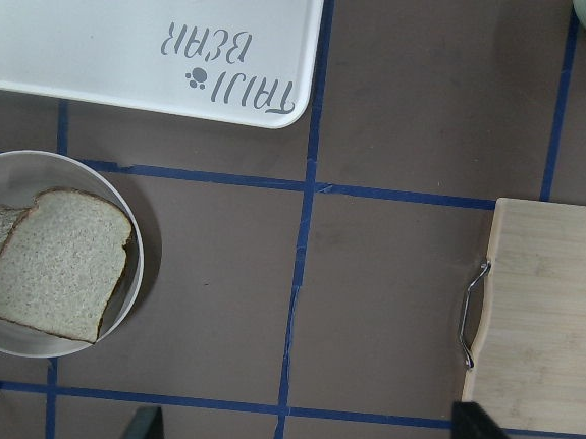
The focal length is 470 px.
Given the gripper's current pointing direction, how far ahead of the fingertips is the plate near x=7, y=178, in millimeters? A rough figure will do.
292

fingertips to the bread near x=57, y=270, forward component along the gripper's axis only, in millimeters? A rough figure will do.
268

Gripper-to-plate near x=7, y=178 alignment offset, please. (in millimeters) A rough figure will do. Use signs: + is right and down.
[-257, -87]

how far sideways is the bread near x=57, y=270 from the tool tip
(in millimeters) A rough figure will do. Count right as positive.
-203

